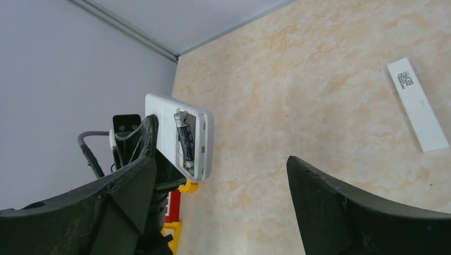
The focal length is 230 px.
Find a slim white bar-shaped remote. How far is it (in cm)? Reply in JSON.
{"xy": [431, 136], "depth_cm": 31.5}
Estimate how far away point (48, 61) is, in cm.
61.3
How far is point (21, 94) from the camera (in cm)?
56.4
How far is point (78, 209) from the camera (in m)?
0.072
